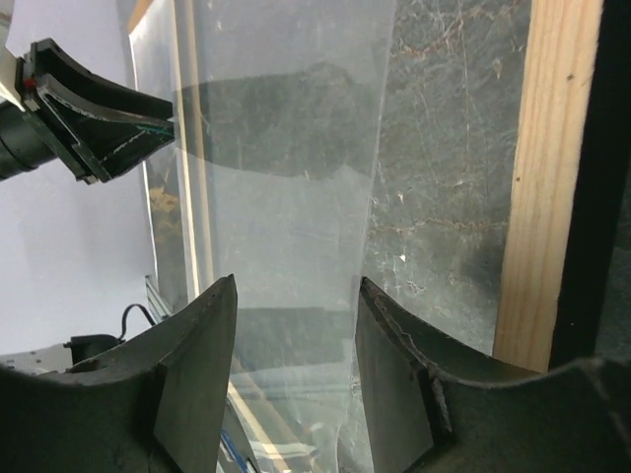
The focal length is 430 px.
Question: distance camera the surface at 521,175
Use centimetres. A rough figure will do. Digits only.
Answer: 10

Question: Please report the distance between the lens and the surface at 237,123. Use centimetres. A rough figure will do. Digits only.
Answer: 30

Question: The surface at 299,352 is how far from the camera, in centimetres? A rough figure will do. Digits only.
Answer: 27

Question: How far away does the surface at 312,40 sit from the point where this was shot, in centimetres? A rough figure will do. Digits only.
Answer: 20

